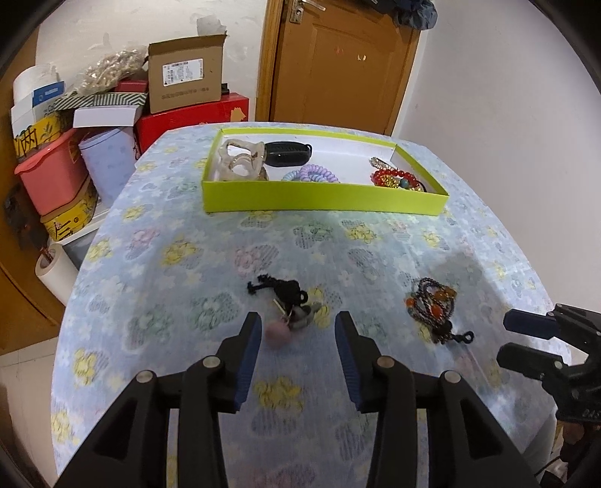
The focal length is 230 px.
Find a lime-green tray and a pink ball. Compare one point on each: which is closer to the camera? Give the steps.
Lime-green tray: at (220, 195), depth ~ 19.0 cm
Pink ball: at (278, 334), depth ~ 13.3 cm
Comparison: 13.3 < 19.0
Closer: pink ball
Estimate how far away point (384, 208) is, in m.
0.233
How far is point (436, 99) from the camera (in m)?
0.936
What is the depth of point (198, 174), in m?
0.246
